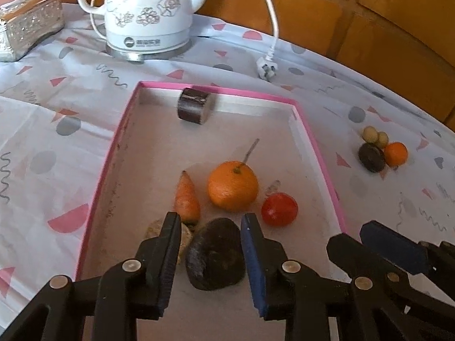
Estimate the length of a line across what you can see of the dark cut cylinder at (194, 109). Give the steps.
Actual size ≈ 3.4 cm
Edges: (191, 122), (199, 90)
Size in the image = √((199 − 191)² + (122 − 90)²) = 33 px
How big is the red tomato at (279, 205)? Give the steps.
Actual size ≈ 2.6 cm
Edges: (279, 192), (279, 226)
Size in the image = 226 − 192 = 34 px
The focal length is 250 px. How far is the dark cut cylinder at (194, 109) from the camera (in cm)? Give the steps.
Depth = focal length × actual size ÷ size in the image = 250 × 3.4 ÷ 33 = 25.8 cm
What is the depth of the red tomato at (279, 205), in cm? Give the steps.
Depth = focal length × actual size ÷ size in the image = 250 × 2.6 ÷ 34 = 19.1 cm
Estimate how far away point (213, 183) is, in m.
0.184
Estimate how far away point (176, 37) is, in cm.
35.5
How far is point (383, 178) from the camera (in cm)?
26.7
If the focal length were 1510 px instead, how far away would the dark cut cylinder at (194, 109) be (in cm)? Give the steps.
Depth = focal length × actual size ÷ size in the image = 1510 × 3.4 ÷ 33 = 155.6 cm
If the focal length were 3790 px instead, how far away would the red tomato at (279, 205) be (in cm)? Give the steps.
Depth = focal length × actual size ÷ size in the image = 3790 × 2.6 ÷ 34 = 289.8 cm
